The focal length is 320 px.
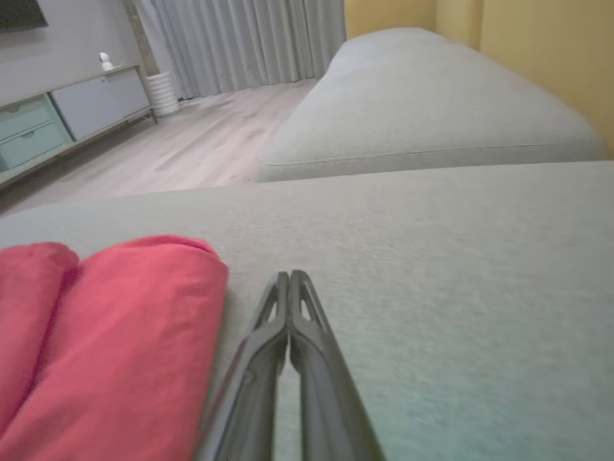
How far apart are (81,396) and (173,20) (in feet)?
13.395

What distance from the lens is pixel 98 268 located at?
0.168 meters

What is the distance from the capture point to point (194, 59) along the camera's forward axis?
11.348 ft

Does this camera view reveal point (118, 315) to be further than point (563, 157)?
No

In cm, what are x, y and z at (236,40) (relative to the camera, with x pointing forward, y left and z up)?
(329.1, 71.3, 192.7)

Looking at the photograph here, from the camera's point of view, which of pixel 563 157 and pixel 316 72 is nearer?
pixel 563 157

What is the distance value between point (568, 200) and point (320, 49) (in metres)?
3.417

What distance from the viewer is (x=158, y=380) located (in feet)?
0.419

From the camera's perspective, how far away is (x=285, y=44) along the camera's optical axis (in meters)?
3.234

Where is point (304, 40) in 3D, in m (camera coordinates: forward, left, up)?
(3.185, 0.033, 1.836)

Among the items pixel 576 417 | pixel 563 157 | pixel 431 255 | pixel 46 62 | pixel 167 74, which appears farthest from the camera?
pixel 167 74

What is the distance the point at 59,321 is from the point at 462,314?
21.3cm

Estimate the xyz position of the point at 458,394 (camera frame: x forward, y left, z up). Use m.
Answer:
(0.138, -0.067, -0.073)

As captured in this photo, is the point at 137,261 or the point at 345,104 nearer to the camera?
the point at 137,261

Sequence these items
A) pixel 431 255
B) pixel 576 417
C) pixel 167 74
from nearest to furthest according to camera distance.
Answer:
pixel 576 417 → pixel 431 255 → pixel 167 74

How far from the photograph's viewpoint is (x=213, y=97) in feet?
11.559

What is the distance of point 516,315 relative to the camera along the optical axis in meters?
0.168

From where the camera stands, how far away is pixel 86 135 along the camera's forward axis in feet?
6.848

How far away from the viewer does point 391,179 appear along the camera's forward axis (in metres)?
0.342

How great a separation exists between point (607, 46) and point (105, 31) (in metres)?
3.332

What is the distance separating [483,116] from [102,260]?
0.561 m

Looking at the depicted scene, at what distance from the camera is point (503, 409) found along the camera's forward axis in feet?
0.430

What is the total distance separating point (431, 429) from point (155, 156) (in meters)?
2.145
